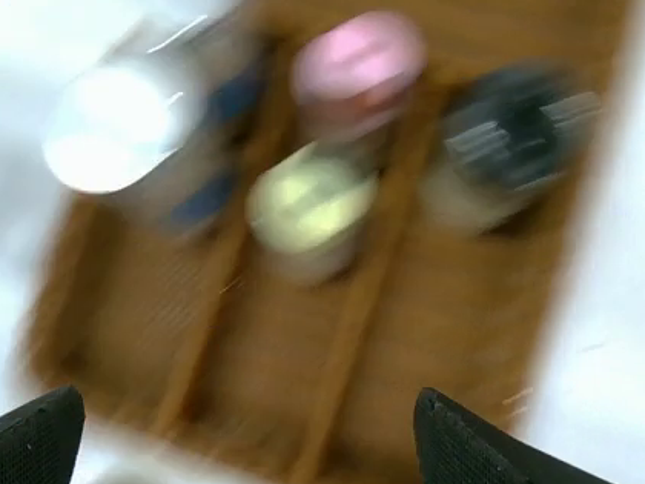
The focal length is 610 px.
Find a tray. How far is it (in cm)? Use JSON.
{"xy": [289, 383], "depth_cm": 40.0}
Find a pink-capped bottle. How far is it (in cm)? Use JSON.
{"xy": [353, 76], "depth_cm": 29.8}
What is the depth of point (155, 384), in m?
0.408
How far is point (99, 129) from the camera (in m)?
0.263
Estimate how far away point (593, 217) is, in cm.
39.7
